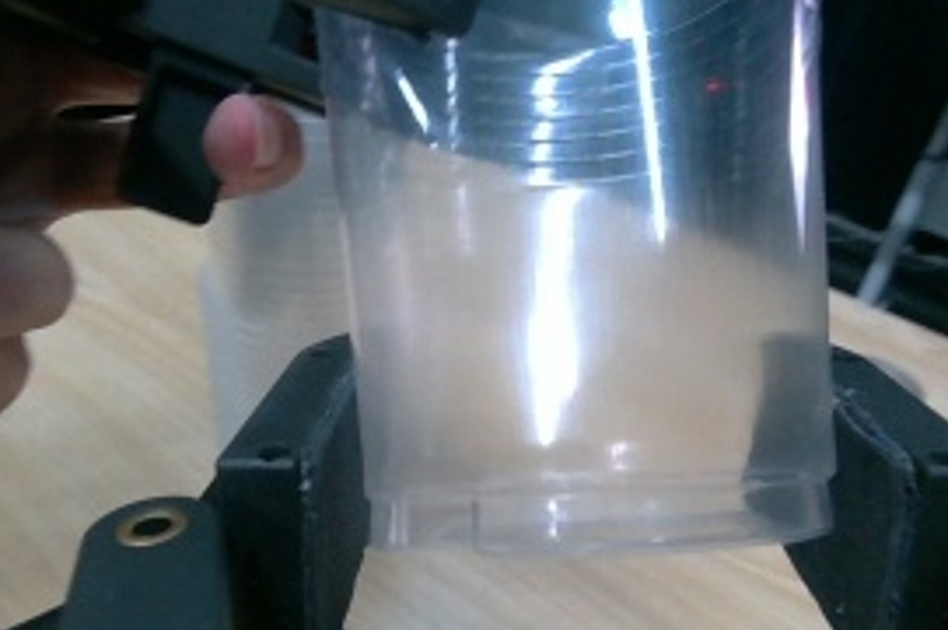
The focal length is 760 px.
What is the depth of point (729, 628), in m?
0.272
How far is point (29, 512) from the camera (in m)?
0.272
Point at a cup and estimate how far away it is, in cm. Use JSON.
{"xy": [575, 152], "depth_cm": 6.9}
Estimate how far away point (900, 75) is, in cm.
156.7
